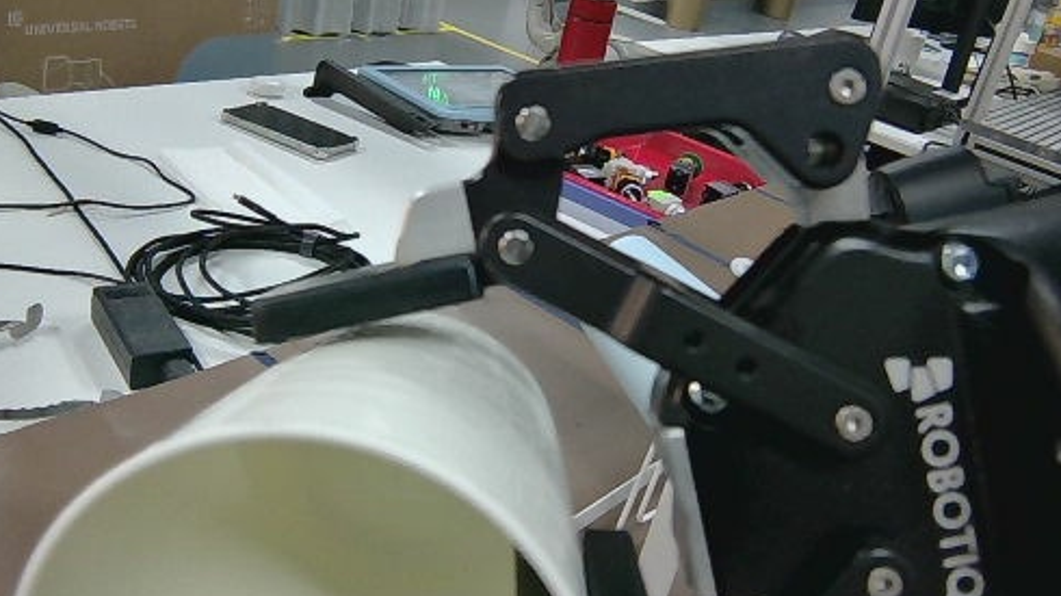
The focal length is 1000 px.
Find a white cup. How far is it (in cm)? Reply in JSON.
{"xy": [325, 527], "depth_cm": 19.7}
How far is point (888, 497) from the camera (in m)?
0.158
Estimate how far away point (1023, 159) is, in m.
1.736
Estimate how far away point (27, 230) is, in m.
0.909
